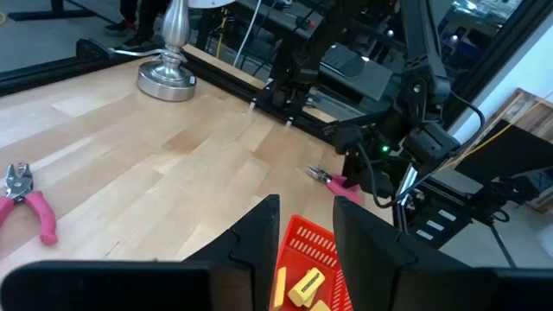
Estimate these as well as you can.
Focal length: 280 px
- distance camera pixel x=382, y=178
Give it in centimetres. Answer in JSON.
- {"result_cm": 53.0}
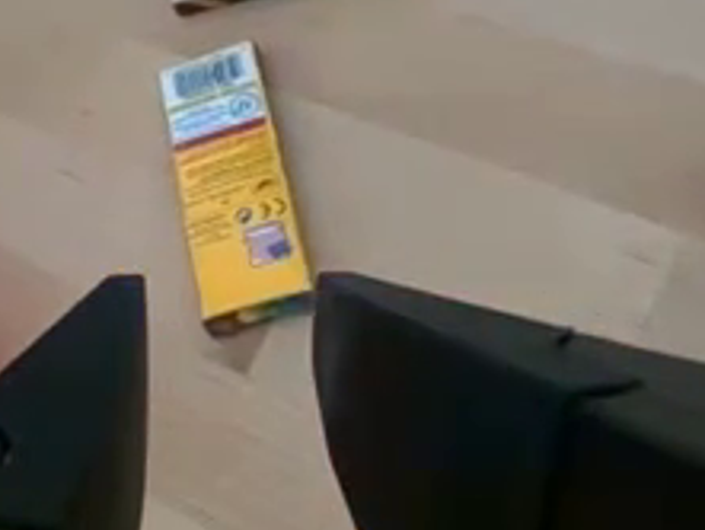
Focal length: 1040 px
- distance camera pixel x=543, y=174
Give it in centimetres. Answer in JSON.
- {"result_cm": 33.5}
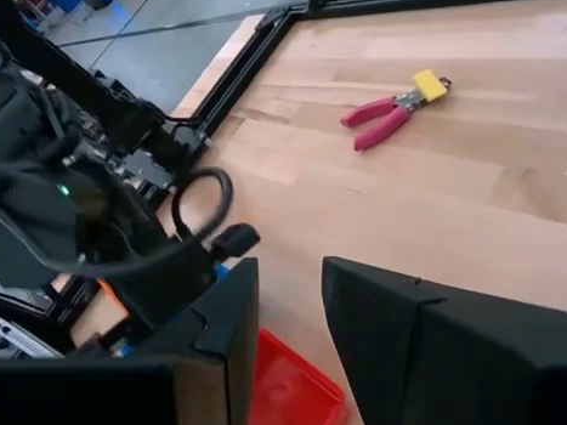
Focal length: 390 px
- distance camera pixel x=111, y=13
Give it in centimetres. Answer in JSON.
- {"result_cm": 477.7}
